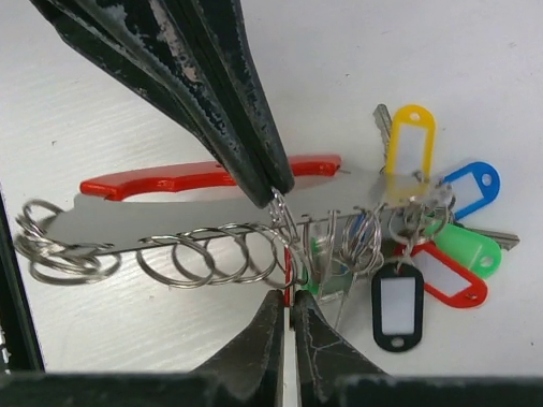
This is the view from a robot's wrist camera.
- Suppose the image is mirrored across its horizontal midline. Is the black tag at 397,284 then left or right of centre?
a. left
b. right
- b.
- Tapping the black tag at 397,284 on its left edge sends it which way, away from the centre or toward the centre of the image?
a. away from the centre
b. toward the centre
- a.
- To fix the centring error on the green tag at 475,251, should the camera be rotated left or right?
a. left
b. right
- b.
